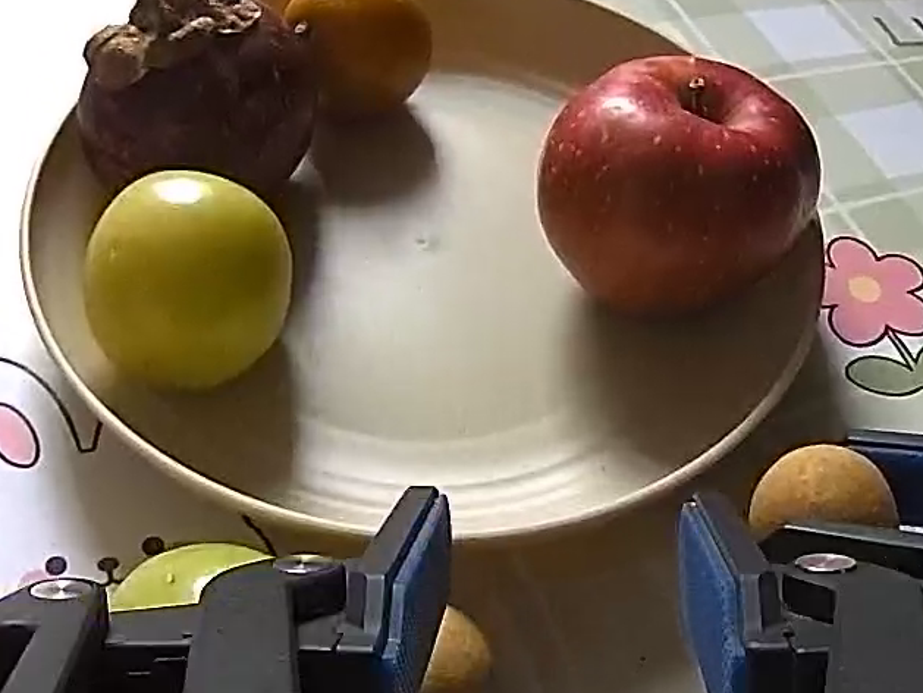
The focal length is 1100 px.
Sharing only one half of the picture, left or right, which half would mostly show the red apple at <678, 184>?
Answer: right
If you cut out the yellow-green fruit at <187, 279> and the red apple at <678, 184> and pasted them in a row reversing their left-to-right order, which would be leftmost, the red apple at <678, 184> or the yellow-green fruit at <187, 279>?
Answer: the red apple
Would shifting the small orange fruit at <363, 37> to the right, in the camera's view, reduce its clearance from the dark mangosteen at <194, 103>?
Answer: no
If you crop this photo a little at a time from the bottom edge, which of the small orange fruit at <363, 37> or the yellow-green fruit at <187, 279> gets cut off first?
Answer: the yellow-green fruit
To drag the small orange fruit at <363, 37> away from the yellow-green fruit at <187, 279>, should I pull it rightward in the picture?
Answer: yes
